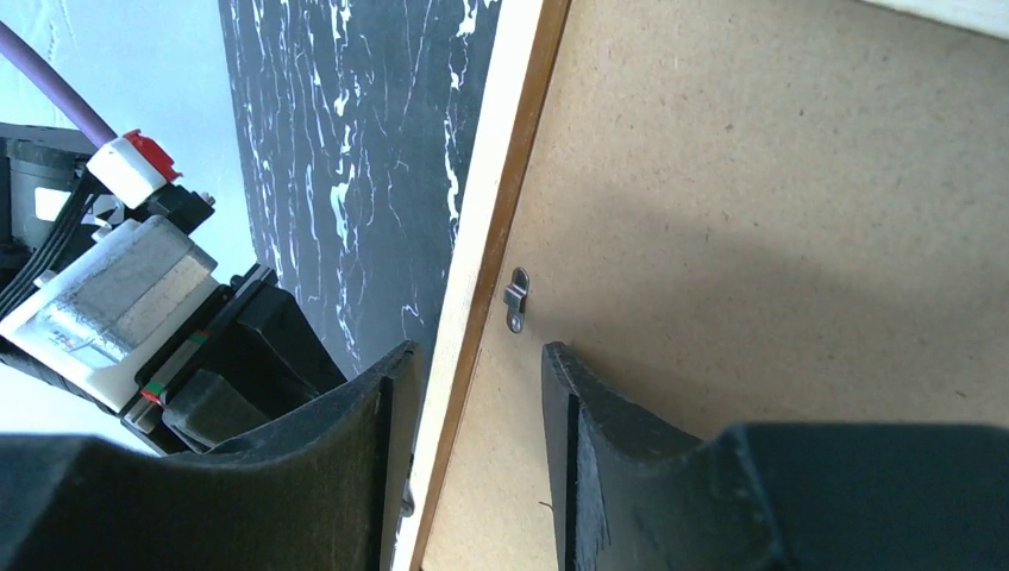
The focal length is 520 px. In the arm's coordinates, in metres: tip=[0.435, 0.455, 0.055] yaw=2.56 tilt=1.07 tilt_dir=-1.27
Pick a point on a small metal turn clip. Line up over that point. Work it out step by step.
Small metal turn clip: at (514, 299)
Spot straight below the gripper: (538, 334)
Error right in the image ≈ -0.009 m
Error up in the image ≈ 0.011 m
Image right, in the arm's axes = (cos(yaw), sin(yaw)) = (cos(2.56), sin(2.56)) = (-0.836, 0.549)
Image up, in the arm's axes = (-sin(yaw), cos(yaw)) = (-0.549, -0.836)
Move = error right * image right + error up * image up = -0.009 * (-0.836, 0.549) + 0.011 * (-0.549, -0.836) = (0.001, -0.014) m
Goal = tip + move = (0.435, 0.455) + (0.001, -0.014) = (0.436, 0.441) m
Length of the move = sqrt(0.001^2 + (-0.014)^2) = 0.014 m
Lined up before the move (within 0.02 m)? 0.014 < 0.02, so yes
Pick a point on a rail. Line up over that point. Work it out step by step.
Rail: at (488, 238)
Spot straight below the gripper: (538, 334)
Error right in the image ≈ -0.018 m
Error up in the image ≈ 0.029 m
Image right, in the arm's axes = (cos(yaw), sin(yaw)) = (cos(2.56), sin(2.56)) = (-0.836, 0.549)
Image up, in the arm's axes = (-sin(yaw), cos(yaw)) = (-0.549, -0.836)
Move = error right * image right + error up * image up = -0.018 * (-0.836, 0.549) + 0.029 * (-0.549, -0.836) = (-0.001, -0.034) m
Goal = tip + move = (0.435, 0.455) + (-0.001, -0.034) = (0.434, 0.421) m
Length of the move = sqrt((-0.001)^2 + (-0.034)^2) = 0.034 m
Lined up before the move (within 0.02 m)? 0.034 >= 0.02, so no
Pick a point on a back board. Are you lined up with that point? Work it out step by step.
Back board: at (775, 238)
Spot straight below the gripper: (538, 334)
Error right in the image ≈ 0.068 m
Error up in the image ≈ 0.041 m
Image right, in the arm's axes = (cos(yaw), sin(yaw)) = (cos(2.56), sin(2.56)) = (-0.836, 0.549)
Image up, in the arm's axes = (-sin(yaw), cos(yaw)) = (-0.549, -0.836)
Move = error right * image right + error up * image up = 0.068 * (-0.836, 0.549) + 0.041 * (-0.549, -0.836) = (-0.079, 0.003) m
Goal = tip + move = (0.435, 0.455) + (-0.079, 0.003) = (0.356, 0.458) m
Length of the move = sqrt((-0.079)^2 + 0.003^2) = 0.079 m
Lined up (within 0.02 m)? 0.079 >= 0.02, so no
